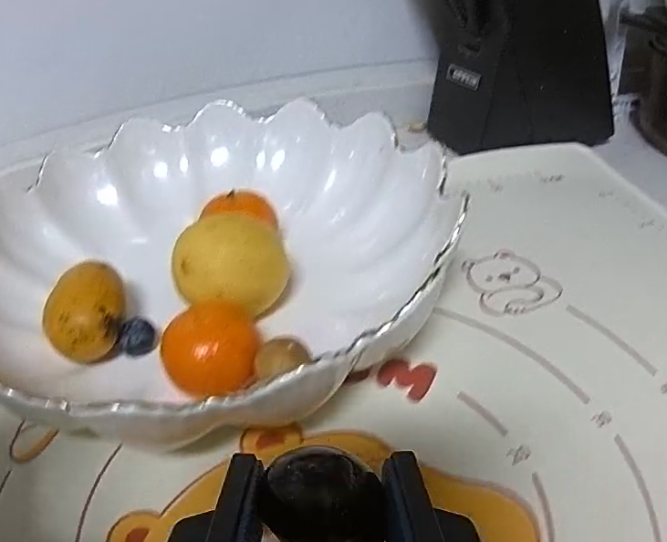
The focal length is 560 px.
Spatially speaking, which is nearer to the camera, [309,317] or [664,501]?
[664,501]

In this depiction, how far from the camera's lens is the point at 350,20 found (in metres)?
0.469

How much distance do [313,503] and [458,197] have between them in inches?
7.61

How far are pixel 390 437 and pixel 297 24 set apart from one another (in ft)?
1.193

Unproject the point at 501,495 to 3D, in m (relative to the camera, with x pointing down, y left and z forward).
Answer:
(0.092, -0.070, 0.213)

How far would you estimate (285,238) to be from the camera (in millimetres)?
359

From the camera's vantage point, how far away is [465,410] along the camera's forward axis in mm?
251

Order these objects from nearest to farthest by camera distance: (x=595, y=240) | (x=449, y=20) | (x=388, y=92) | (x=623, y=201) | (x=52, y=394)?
1. (x=52, y=394)
2. (x=595, y=240)
3. (x=623, y=201)
4. (x=449, y=20)
5. (x=388, y=92)

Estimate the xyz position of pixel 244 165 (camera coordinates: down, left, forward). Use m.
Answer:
(-0.074, 0.062, 0.387)

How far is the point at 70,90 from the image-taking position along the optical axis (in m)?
0.413

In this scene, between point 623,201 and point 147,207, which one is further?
point 623,201

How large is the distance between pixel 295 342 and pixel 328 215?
5.66 inches

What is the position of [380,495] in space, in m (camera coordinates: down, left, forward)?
(0.043, -0.009, 0.103)

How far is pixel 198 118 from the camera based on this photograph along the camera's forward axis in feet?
1.291

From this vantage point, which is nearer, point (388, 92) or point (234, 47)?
point (234, 47)

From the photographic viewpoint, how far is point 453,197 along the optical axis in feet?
0.886

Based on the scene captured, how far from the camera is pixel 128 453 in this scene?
0.775 ft

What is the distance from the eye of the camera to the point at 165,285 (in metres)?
0.328

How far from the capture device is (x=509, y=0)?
0.376 metres

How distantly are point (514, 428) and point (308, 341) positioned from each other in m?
0.110

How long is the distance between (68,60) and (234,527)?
42.9 cm

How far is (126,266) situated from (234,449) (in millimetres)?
161

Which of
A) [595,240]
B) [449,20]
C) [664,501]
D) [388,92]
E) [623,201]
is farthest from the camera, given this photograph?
[388,92]
